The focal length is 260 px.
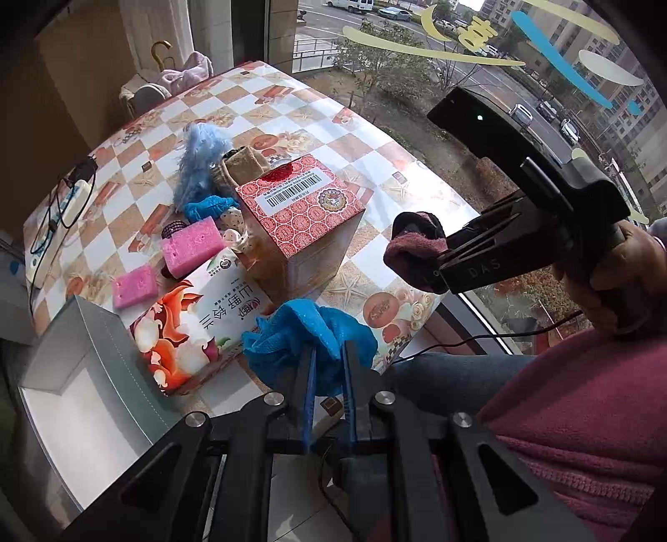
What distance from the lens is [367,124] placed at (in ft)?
1.479

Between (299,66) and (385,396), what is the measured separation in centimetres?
280.1

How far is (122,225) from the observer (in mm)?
314

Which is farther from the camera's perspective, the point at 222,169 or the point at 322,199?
the point at 222,169

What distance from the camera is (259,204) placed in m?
0.184

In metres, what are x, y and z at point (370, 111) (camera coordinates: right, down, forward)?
(0.294, -1.165, 1.419)

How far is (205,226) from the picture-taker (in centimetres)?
26.5

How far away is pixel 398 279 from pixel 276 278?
0.177 meters

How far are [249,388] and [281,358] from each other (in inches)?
7.27

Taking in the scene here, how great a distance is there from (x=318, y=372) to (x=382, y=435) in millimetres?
55

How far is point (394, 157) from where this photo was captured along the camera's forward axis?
42.5 cm

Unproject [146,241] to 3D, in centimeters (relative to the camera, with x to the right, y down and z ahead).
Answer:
(-27.2, -6.5, 31.4)

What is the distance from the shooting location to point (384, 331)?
0.312 metres

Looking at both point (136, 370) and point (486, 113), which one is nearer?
point (486, 113)

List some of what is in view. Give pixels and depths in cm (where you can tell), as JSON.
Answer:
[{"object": "crumpled bright blue mesh cloth", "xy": [311, 334]}, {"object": "fluffy pale blue puff", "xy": [200, 163], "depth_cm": 28.2}]

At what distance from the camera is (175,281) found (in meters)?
0.301

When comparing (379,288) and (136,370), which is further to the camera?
(379,288)

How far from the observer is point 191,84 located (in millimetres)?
523
